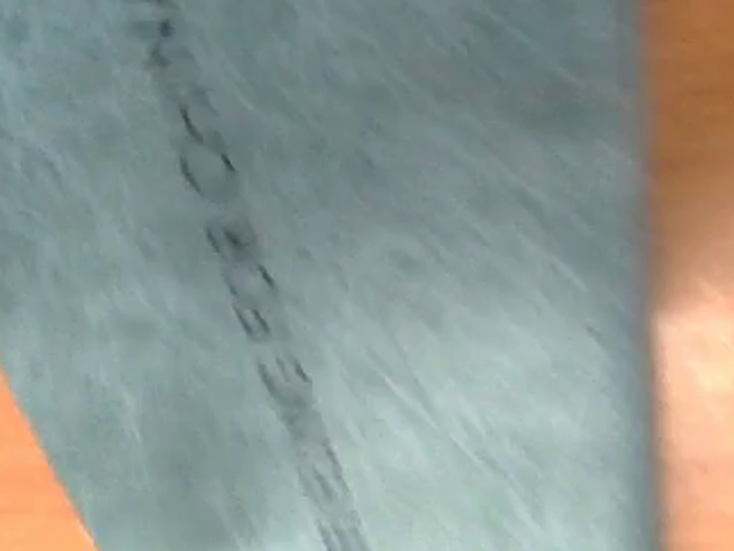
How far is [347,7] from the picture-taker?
0.06 meters

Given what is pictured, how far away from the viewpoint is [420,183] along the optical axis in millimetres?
70

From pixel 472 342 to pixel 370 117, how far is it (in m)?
0.02

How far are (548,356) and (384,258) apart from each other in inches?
0.65

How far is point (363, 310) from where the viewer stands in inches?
3.04

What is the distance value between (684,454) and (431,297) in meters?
0.07

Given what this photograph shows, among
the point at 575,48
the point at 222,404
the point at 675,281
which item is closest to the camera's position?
the point at 575,48

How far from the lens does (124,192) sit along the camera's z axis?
7.6cm

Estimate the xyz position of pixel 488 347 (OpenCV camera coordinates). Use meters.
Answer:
(0.011, 0.006, 0.077)

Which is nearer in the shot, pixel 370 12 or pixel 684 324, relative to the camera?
pixel 370 12

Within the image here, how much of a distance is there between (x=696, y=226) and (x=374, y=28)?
5.7cm

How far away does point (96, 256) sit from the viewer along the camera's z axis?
0.08 metres

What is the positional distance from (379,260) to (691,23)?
4.6cm

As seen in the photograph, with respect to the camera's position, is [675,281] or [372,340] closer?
[372,340]

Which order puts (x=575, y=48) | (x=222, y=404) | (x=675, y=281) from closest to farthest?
(x=575, y=48), (x=222, y=404), (x=675, y=281)

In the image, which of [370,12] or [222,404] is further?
[222,404]

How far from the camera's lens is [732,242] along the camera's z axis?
10.5 centimetres

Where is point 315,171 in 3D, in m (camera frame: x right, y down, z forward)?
(-0.004, -0.008, 0.071)

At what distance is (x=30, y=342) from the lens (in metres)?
0.09

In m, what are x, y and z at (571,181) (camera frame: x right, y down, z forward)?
(0.016, -0.007, 0.068)

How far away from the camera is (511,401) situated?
0.260ft

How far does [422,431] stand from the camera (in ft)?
0.27

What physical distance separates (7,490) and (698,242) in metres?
0.12
